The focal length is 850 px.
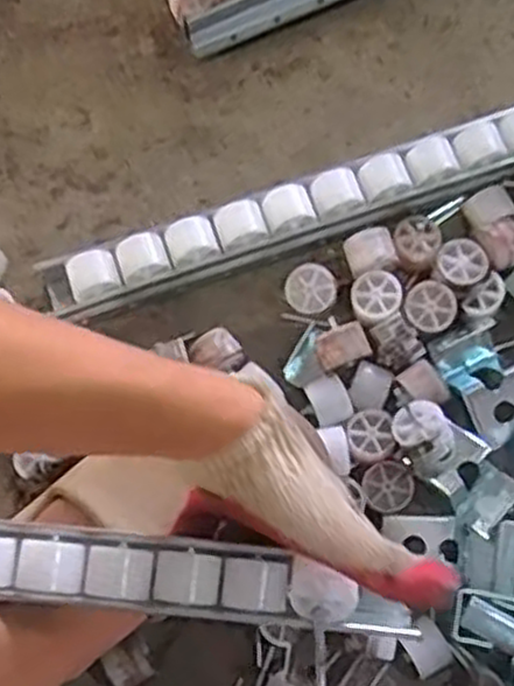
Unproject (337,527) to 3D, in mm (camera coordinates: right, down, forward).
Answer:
(37, 86, 389)

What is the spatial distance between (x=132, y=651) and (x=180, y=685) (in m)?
0.049

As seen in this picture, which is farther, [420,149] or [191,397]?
[420,149]

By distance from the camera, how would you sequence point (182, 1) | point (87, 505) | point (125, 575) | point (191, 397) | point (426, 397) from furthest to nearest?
point (182, 1)
point (426, 397)
point (87, 505)
point (125, 575)
point (191, 397)

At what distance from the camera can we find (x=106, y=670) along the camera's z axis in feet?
1.713

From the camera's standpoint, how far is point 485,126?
610 mm

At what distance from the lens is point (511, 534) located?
0.535 meters

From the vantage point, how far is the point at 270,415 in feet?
1.257

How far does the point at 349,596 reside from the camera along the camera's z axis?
1.408 ft

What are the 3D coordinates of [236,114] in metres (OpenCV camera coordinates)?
(-0.016, -0.173, 0.658)

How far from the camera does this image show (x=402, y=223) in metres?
0.610

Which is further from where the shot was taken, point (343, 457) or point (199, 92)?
point (199, 92)

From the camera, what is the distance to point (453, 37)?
2.204 ft

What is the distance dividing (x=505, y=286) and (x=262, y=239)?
172 mm

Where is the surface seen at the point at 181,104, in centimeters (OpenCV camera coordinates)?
(-5.8, -18.1, 66.0)

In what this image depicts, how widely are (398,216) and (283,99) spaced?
0.437ft

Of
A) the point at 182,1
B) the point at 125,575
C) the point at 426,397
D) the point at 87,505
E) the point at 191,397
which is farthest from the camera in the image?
the point at 182,1

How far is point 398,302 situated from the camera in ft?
1.943

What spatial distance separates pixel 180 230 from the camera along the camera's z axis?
0.592 meters

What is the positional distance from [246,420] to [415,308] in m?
0.258

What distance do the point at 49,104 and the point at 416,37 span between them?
289 millimetres

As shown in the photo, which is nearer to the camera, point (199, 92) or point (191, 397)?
point (191, 397)

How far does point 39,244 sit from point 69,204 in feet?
0.123
